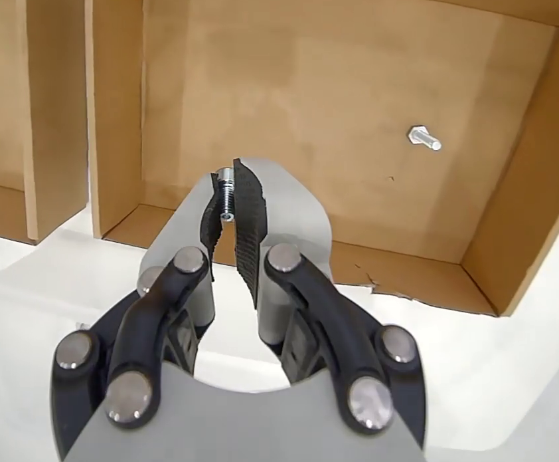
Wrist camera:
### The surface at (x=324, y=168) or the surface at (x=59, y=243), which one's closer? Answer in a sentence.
In the comparison between the surface at (x=59, y=243) and the surface at (x=324, y=168), the closer to the camera is the surface at (x=324, y=168).

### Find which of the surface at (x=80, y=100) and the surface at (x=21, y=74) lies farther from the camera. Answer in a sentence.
In this photo, of the surface at (x=80, y=100) and the surface at (x=21, y=74), the more distant one is the surface at (x=80, y=100).

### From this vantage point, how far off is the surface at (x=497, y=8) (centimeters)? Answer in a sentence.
The estimated depth of the surface at (x=497, y=8) from the camera is 19.8 centimeters.

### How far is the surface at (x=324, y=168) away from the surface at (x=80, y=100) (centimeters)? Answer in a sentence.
The real-world distance between the surface at (x=324, y=168) and the surface at (x=80, y=100) is approximately 21.3 centimeters.

